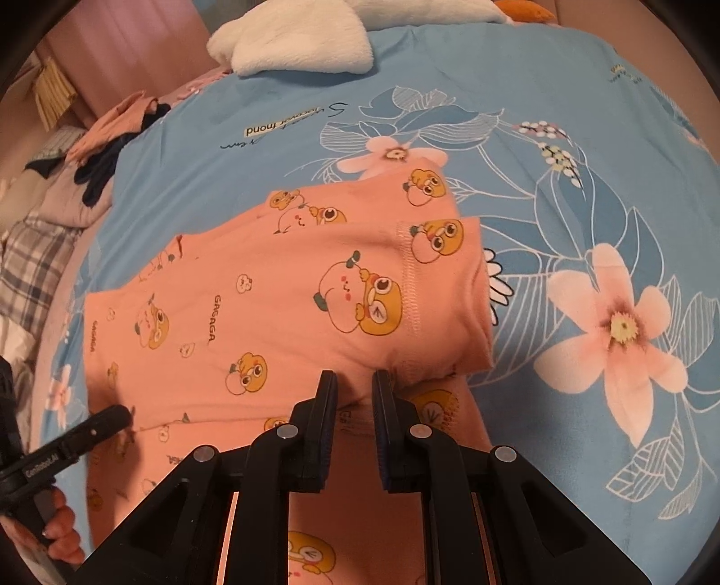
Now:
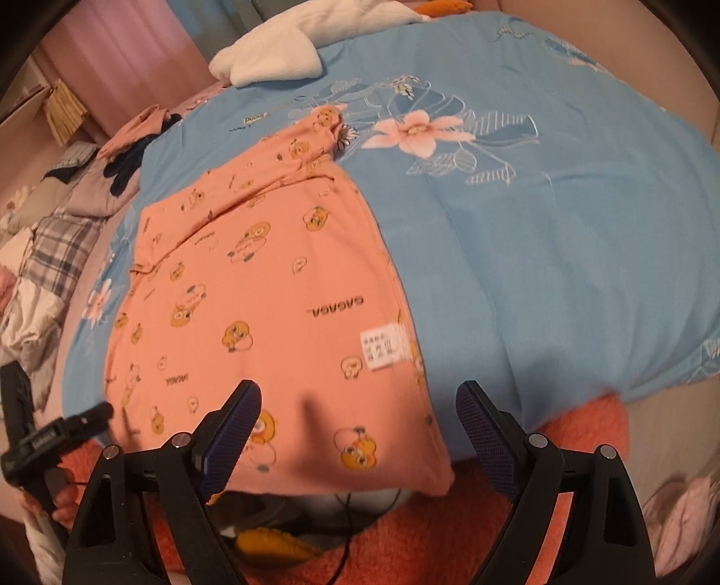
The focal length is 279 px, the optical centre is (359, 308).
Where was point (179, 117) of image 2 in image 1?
[166, 109]
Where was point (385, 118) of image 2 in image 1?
[558, 249]
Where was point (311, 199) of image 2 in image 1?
hidden
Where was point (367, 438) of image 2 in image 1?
out of view
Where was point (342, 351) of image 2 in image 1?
out of view
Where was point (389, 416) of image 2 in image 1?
out of view
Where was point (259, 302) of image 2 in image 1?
out of view
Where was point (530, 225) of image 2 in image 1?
out of view
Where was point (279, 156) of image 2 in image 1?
[319, 298]
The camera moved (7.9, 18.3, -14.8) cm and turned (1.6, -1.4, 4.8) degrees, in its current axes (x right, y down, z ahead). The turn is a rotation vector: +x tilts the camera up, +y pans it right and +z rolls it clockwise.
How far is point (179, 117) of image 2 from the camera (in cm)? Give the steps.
In image 1: (166, 109)
Lens distortion: too large to triangulate
Depth ≈ 64.0 cm
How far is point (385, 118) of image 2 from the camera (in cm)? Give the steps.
In image 1: (558, 249)
Lens distortion: too large to triangulate
Depth ≈ 26.8 cm
